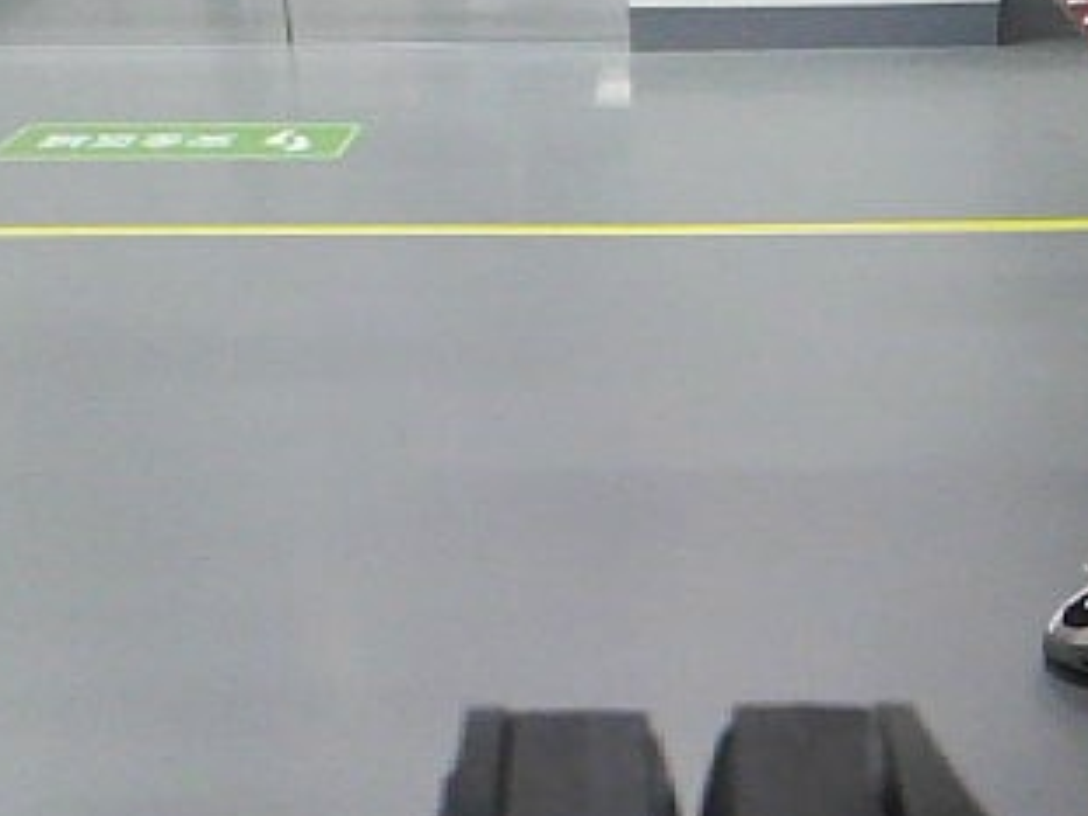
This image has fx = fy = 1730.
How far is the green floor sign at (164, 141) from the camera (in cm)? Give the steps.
Actual size: about 72.7 cm
Edge pixels: (1, 141), (351, 141)
Size in pixels = 351 - 1 = 350 px
Depth = focal length * actual size / size in pixels = 1730 * 72.7 / 350 = 359.3 cm
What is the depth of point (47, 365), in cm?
250.6
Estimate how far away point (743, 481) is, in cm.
213.1
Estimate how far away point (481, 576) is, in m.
1.93
